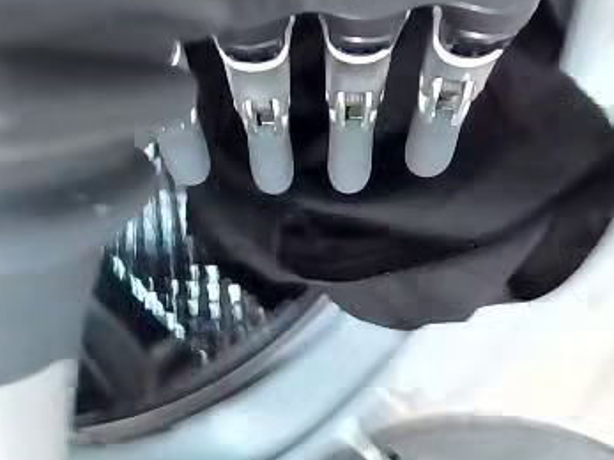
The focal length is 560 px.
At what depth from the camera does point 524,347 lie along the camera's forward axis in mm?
355

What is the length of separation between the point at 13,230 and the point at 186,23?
29mm

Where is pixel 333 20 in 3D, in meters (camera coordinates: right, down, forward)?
(0.005, -0.037, 0.110)

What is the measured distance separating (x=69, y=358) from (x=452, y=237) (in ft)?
0.620

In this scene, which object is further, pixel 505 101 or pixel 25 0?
pixel 505 101

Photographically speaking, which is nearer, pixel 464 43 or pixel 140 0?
pixel 140 0

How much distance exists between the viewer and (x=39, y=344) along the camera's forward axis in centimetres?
6.4

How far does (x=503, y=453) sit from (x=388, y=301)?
0.515 ft

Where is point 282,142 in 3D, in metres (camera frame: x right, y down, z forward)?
(-0.007, -0.024, 0.163)

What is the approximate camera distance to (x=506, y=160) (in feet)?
0.763

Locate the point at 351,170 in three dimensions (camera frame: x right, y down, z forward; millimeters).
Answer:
(13, -18, 176)

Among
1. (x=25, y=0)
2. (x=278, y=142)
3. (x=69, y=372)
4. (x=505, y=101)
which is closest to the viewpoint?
(x=25, y=0)

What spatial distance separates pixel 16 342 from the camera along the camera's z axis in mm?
61

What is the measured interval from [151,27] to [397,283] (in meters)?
0.199

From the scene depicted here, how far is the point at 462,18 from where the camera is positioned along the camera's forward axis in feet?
0.337

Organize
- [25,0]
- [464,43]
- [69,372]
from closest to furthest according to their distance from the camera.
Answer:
[25,0] < [69,372] < [464,43]

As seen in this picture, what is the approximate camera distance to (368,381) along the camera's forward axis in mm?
307

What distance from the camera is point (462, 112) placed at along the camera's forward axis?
14.8 cm

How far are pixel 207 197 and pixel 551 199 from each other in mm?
139

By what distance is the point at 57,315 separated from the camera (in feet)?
0.212

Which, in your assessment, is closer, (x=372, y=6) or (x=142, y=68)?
(x=142, y=68)

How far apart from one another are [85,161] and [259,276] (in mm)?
193

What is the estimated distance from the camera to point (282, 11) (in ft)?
0.273
